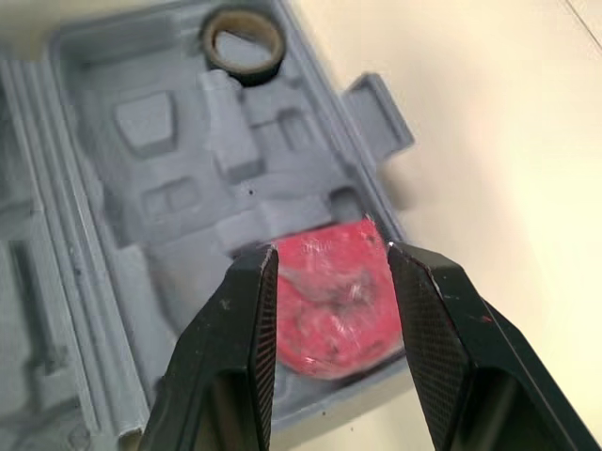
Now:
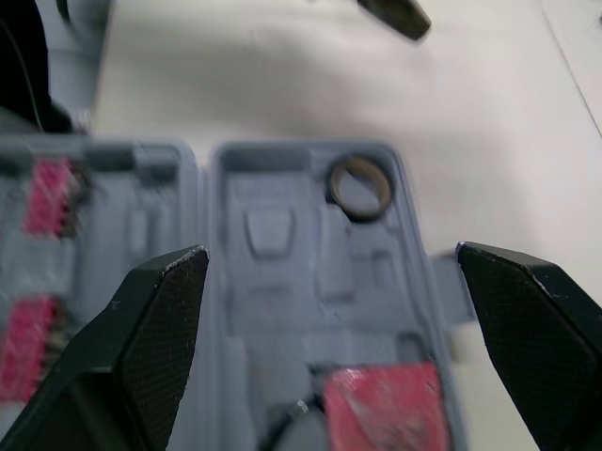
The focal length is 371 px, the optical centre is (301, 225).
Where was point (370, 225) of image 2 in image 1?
[267, 85]
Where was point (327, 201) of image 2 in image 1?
[209, 70]
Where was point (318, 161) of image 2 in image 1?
[186, 25]
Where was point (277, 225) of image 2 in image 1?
[154, 112]
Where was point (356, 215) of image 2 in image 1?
[248, 78]
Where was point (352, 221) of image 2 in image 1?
[245, 85]
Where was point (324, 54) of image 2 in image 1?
out of view
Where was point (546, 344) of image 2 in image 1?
on the gripper
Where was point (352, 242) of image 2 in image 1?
[250, 109]
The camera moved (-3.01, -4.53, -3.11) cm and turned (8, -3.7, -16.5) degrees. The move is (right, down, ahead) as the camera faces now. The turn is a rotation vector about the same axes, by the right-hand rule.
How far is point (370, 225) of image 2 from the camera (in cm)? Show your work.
In image 1: (267, 85)
Lens distortion: small
With the camera's turn undone = (267, 85) rotated by (-8, 3.7, 16.5) degrees = (324, 141)
Parallax in y = 141 - 225 = -84 px
Pixels from centre = 141 - 225 = -84 px
Depth = (focal length × move down - pixels from centre × move ahead) / parallax = (371 × (-4.53) - (-84) × (-3.11)) / (-84) = (-1680.63 - 261.24) / (-84) = -1941.87 / (-84) = 23.1 cm
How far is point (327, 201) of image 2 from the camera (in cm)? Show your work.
In image 1: (209, 70)
Lens distortion: small
With the camera's turn undone = (209, 70) rotated by (-8, 3.7, 16.5) degrees = (275, 114)
Parallax in y = 114 - 201 = -87 px
Pixels from centre = 114 - 225 = -111 px
Depth = (focal length × move down - pixels from centre × move ahead) / parallax = (371 × (-4.53) - (-111) × (-3.11)) / (-87) = (-1680.63 - 345.21) / (-87) = -2025.84 / (-87) = 23.3 cm
